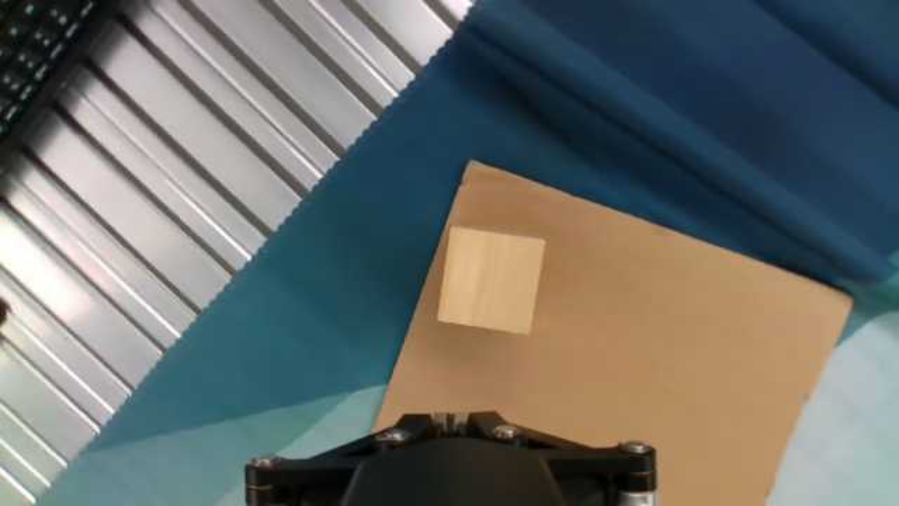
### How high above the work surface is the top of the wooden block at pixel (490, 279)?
0.066 m

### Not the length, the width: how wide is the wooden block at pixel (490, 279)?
0.059 m

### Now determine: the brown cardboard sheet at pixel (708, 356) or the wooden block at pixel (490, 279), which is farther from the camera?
the brown cardboard sheet

